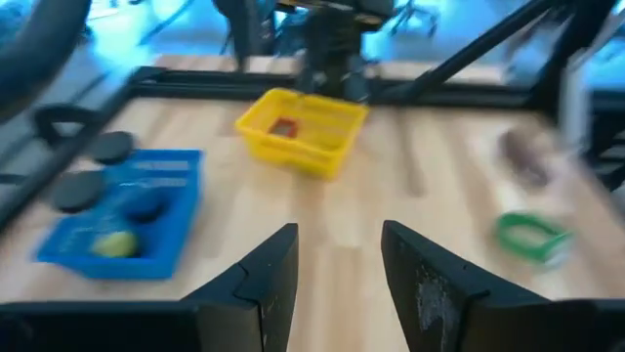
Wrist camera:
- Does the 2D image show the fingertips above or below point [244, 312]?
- The fingertips appear above point [244, 312] in the 2D image.
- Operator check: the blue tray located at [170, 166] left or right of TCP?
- Left, as far as I can tell.
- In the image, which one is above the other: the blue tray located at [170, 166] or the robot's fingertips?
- The blue tray located at [170, 166] appears above the robot's fingertips in the image.
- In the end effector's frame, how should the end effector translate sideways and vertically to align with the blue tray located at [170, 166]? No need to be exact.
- The gripper should go 19 cm to the left and 6 cm down.
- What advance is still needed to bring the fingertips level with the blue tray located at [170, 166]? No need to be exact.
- About 27 cm, forward only.
